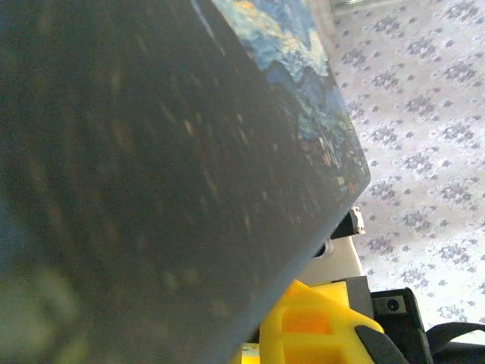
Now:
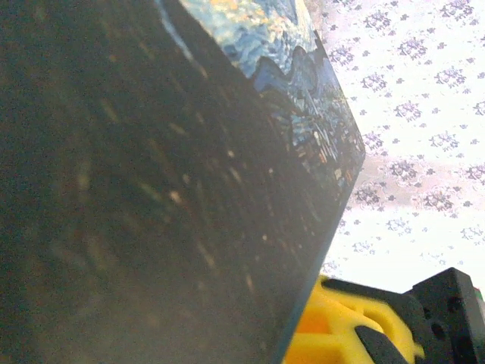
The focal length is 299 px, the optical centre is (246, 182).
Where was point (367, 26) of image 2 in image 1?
[376, 84]
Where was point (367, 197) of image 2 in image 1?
[381, 247]
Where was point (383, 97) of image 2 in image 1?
[394, 150]
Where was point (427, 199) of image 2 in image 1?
[442, 250]
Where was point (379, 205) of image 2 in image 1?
[393, 255]
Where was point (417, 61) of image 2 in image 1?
[426, 116]
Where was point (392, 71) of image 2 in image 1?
[401, 126]
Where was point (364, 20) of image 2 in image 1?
[374, 79]
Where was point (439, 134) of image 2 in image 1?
[451, 186]
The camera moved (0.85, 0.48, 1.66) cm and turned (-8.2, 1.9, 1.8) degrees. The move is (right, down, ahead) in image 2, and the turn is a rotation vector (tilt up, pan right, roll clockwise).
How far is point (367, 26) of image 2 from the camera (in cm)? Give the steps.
Same point in image 1: (376, 84)
Lens distortion: small
Corrected for the turn = (376, 84) rotated by (8.2, -1.9, -1.8) degrees = (368, 32)
Shift in y = 32 - 26 = 6 px, too small to triangulate
Depth by eye ~ 58.7 cm
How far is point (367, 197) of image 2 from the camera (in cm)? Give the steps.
Same point in image 1: (381, 247)
Lens distortion: small
Corrected for the turn = (381, 247) rotated by (8.2, -1.9, -1.8) degrees = (368, 199)
Shift in y = 199 - 197 = 2 px, too small to triangulate
Depth by eye ~ 62.8 cm
